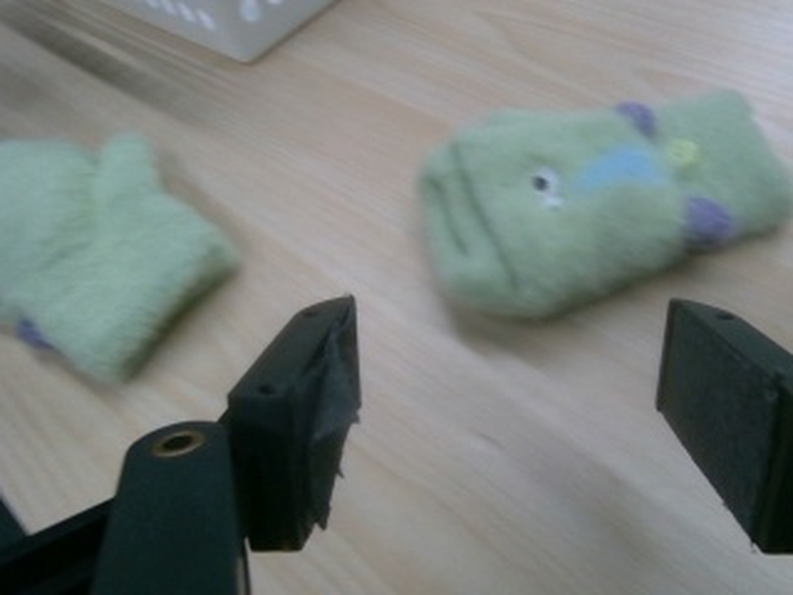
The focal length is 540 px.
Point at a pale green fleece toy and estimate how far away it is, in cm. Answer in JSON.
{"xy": [576, 197], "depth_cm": 15.7}
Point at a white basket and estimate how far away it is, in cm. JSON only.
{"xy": [231, 26], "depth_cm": 23.7}
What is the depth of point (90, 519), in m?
0.060
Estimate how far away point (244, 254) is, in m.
0.192
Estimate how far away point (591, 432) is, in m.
0.143
